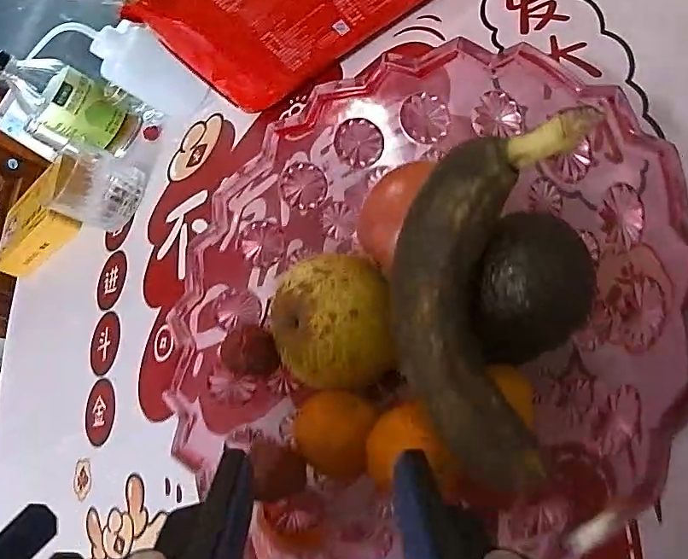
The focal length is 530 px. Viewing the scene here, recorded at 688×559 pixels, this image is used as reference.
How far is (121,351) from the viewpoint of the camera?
0.443 m

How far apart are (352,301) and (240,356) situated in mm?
69

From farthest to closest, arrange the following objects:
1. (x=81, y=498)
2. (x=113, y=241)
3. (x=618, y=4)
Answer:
(x=113, y=241) → (x=81, y=498) → (x=618, y=4)

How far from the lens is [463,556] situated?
79 mm

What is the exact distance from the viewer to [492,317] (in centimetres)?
19.7

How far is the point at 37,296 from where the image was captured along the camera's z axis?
60.7cm

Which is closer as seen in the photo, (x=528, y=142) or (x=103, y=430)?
(x=528, y=142)

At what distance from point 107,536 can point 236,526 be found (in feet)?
1.235

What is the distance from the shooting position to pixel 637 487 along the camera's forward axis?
0.452ft

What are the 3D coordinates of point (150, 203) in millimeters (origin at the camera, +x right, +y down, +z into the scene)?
(-193, -79, 496)

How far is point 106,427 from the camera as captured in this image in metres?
0.421

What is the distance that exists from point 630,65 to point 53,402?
0.602 meters

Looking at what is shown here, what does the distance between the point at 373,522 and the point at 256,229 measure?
18.3cm

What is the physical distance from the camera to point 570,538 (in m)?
0.148

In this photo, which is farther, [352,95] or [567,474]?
[352,95]

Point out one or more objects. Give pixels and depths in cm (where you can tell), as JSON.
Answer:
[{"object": "dark brown banana", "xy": [447, 322], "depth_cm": 18.9}, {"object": "avocado", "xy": [534, 285], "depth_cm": 18.7}, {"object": "pink glass bowl", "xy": [662, 285]}]

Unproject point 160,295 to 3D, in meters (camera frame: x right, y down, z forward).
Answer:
(-0.159, 0.012, 0.434)

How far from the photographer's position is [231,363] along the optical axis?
0.270 metres
